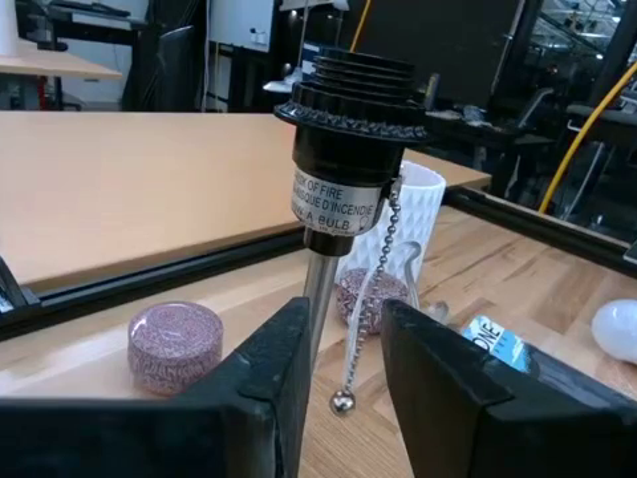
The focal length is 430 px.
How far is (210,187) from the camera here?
0.643m

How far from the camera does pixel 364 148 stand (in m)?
0.129

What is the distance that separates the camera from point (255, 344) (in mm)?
76

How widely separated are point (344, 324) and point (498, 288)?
0.207 m

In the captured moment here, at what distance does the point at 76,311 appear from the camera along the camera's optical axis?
1.052ft

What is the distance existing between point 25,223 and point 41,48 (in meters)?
2.416

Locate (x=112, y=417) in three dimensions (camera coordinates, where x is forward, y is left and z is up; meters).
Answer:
(0.033, 0.016, -0.014)

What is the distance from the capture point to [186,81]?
1620 mm

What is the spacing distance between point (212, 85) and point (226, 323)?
3828mm

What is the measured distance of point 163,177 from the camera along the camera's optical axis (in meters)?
0.656

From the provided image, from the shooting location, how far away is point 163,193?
1.961 ft

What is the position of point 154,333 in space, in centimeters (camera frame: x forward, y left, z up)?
(26.4, 10.4, -6.0)

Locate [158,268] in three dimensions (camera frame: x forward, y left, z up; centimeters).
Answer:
(38.5, 14.7, -2.7)

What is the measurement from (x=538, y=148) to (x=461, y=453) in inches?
95.12

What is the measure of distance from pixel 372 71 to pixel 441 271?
403mm

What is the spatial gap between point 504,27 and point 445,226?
2.694 meters

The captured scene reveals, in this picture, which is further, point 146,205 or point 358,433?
point 146,205

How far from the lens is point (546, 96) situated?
7.508 feet

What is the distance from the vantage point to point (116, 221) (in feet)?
1.625

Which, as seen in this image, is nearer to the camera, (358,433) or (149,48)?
(358,433)

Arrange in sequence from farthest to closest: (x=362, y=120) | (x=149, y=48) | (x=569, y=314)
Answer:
(x=149, y=48)
(x=569, y=314)
(x=362, y=120)

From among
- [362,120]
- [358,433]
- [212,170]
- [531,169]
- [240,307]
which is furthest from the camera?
[531,169]

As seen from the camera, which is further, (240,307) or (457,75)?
(457,75)
